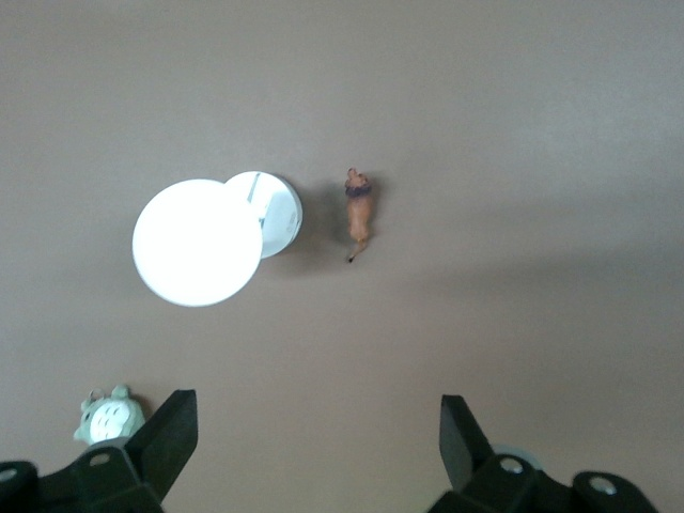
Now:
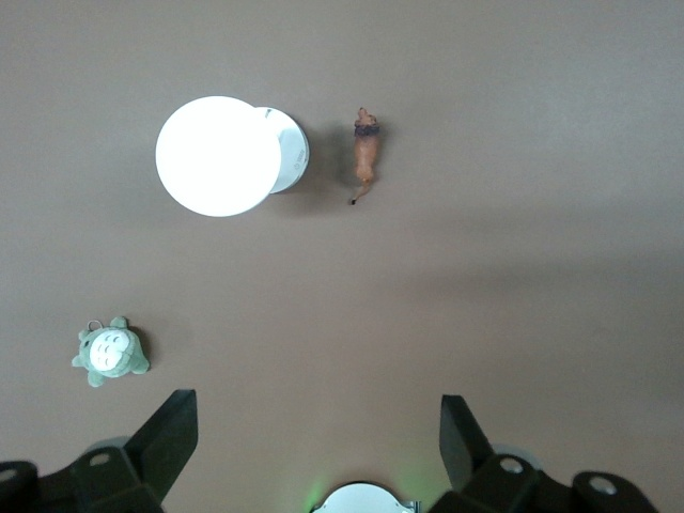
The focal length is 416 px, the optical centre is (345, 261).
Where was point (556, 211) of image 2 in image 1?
[566, 258]
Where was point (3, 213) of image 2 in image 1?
[4, 287]
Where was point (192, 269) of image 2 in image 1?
[191, 335]
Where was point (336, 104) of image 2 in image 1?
[326, 162]
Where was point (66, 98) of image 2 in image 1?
[61, 173]
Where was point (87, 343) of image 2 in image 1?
[87, 416]
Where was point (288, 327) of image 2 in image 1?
[291, 390]
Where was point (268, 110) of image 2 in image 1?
[257, 175]
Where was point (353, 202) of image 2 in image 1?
[350, 260]
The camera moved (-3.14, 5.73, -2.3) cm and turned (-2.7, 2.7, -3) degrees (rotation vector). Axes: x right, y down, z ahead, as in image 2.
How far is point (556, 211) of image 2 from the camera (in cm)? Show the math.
In image 1: (566, 258)
Lens distortion: small
With the camera's turn undone = (566, 258) rotated by (2.7, -2.7, 3) degrees = (542, 249)
Shift in y = 249 - 211 = 38 px
Pixels from centre = 249 - 261 = -12 px
Depth = (focal length · move down - pixels from centre · move ahead) / shift = (416 · 5.73 - (-12) · (-2.3)) / 38 = (2383.68 - 27.6) / 38 = 2356.08 / 38 = 62.0 cm
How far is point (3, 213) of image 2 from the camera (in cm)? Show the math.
In image 1: (4, 287)
Lens distortion: small
With the camera's turn undone = (4, 287) rotated by (2.7, -2.7, 3) degrees = (-30, 249)
Shift in y = 249 - 213 = 36 px
Pixels from centre = 249 - 261 = -12 px
Depth = (focal length · move down - pixels from centre · move ahead) / shift = (416 · 5.73 - (-12) · (-2.3)) / 36 = (2383.68 - 27.6) / 36 = 2356.08 / 36 = 65.4 cm
